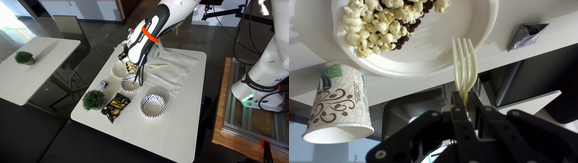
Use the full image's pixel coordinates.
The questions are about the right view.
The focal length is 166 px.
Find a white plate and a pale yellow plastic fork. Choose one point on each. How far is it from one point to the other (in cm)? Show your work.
White plate: pixel (435, 40), depth ≈ 28.0 cm
Pale yellow plastic fork: pixel (465, 67), depth ≈ 17.5 cm
Difference in the image plane ≈ 6.3 cm
Depth difference = 28.0 - 17.5 = 10.5 cm
Straight-line distance = √(difference in the image plane² + depth difference²) = √(6.3² + 10.5²) = 12.2 cm
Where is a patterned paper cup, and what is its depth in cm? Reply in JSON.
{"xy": [341, 97], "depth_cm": 23.1}
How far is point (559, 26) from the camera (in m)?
0.328
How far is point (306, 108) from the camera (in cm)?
195.8
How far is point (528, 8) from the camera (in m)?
0.265
